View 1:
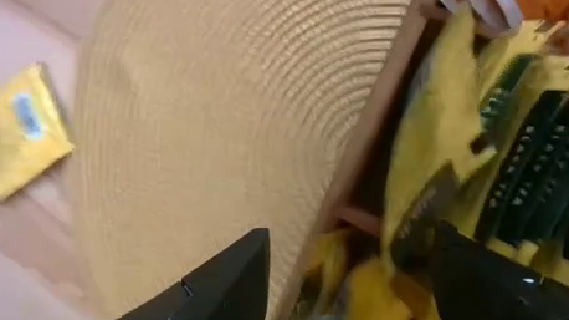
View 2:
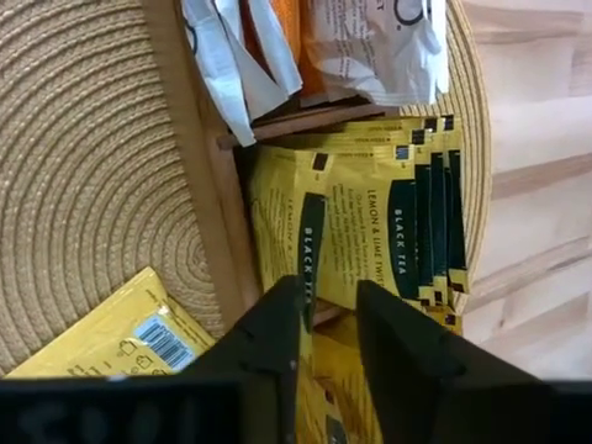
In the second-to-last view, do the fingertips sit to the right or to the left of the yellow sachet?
right
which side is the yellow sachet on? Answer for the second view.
left
